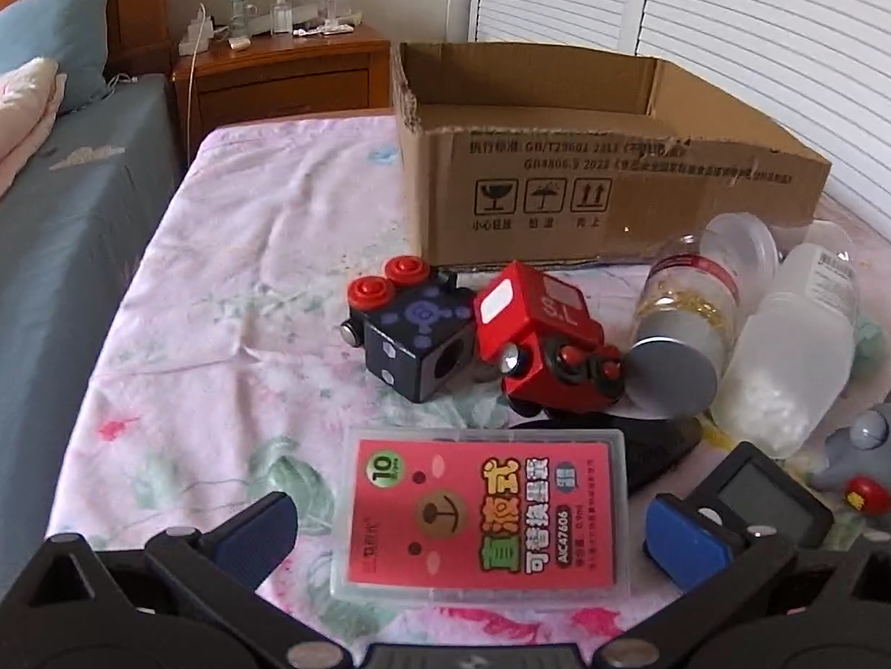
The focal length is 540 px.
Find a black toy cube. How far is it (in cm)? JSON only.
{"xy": [416, 341], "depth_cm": 19.2}
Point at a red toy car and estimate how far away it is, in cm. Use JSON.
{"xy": [544, 338], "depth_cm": 18.0}
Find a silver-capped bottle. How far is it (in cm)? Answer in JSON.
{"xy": [684, 327], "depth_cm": 18.5}
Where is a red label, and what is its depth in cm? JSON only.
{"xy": [488, 521], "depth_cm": 14.4}
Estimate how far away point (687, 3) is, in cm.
60.7
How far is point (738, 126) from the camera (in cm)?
33.7
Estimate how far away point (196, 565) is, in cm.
7.9
